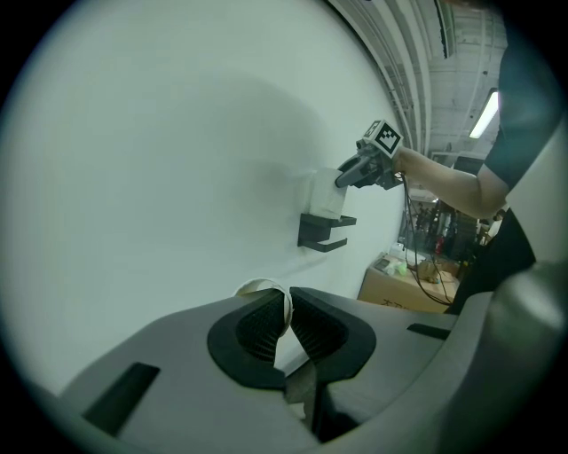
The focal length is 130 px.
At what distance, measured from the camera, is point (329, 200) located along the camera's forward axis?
0.322 m

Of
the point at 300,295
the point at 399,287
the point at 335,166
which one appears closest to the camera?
the point at 300,295

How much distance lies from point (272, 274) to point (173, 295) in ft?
0.740

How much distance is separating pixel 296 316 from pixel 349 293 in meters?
0.981

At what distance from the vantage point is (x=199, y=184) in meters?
0.193

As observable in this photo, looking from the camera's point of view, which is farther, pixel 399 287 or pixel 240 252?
pixel 399 287

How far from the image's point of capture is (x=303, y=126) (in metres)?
0.304

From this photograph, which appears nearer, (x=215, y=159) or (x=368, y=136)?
(x=215, y=159)

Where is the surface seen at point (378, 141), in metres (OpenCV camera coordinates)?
(0.219, -0.197, 0.243)

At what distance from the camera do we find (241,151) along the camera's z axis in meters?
0.226

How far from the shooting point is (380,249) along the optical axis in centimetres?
134.1

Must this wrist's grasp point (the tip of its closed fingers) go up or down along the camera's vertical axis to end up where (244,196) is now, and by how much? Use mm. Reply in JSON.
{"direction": "up", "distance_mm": 110}

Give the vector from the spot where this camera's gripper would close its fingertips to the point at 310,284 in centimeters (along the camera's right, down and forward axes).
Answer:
(8.7, 16.2, 35.6)

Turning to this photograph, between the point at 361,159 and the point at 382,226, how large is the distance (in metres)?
1.229

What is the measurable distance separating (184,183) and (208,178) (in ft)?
0.131

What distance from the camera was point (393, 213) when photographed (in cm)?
160.3

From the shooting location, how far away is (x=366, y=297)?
101.9cm

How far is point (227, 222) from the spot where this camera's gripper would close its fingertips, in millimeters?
181

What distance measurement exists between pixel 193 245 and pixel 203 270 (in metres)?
0.054

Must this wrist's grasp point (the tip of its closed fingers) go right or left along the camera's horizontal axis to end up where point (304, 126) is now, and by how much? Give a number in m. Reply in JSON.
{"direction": "right", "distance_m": 0.047}

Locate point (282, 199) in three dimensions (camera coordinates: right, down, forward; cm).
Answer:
(-0.4, -6.3, 31.1)

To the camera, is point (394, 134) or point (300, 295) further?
point (394, 134)

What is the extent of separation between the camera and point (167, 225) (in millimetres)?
172

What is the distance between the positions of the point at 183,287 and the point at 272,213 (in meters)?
0.237

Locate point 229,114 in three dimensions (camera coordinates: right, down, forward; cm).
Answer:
(-10.0, -20.2, 19.2)

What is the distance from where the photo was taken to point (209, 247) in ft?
0.734

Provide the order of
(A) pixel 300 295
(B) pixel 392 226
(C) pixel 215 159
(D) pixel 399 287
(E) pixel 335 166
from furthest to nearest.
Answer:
(B) pixel 392 226
(D) pixel 399 287
(E) pixel 335 166
(C) pixel 215 159
(A) pixel 300 295
